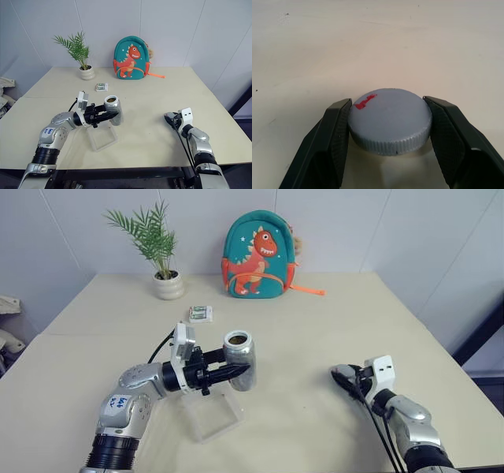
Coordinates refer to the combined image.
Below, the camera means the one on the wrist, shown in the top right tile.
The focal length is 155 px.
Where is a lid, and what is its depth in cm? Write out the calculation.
Position in the image: (389, 118)
Edges: (348, 122), (431, 122)
Size in the image = 431 − 348 = 83 px
True size ≈ 4.4 cm
Distance from the camera = focal length × true size / size in the image = 155 × 4.4 / 83 = 8.2 cm
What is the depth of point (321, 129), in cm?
6.5
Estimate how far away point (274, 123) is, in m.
0.111
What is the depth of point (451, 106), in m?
0.074
